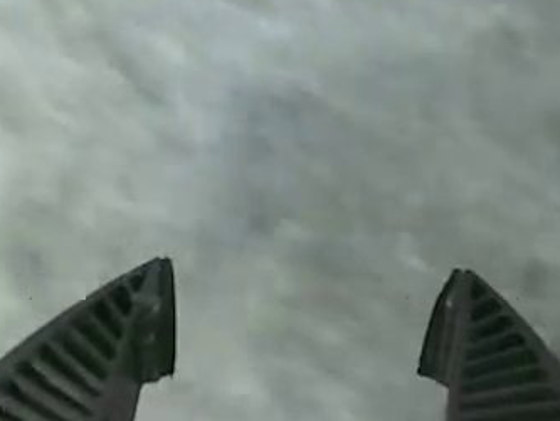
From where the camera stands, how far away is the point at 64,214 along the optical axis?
155 mm

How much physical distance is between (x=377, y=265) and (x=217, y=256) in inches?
1.28

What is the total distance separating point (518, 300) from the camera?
0.514 feet

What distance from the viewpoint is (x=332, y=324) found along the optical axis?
0.156 m

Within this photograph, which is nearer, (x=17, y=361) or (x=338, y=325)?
(x=17, y=361)

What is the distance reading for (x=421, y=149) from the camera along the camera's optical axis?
0.156m

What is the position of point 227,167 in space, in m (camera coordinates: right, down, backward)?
(-0.011, -0.009, -0.156)

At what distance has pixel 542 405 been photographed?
99 millimetres

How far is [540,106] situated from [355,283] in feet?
0.170

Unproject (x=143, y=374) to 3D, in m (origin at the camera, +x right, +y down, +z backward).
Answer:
(-0.021, 0.025, -0.117)

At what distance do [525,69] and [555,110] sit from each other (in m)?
0.010

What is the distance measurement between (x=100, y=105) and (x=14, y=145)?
0.78 inches

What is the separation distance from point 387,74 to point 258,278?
0.049 m

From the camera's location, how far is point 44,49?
0.155 m

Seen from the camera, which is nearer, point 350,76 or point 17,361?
point 17,361

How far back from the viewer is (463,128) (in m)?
0.156

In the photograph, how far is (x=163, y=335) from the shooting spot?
0.120m

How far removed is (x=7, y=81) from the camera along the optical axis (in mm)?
155

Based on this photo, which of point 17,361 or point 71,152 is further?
point 71,152

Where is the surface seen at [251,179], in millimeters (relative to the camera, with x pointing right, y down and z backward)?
(-6, -6, -156)

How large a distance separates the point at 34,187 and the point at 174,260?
0.108 feet
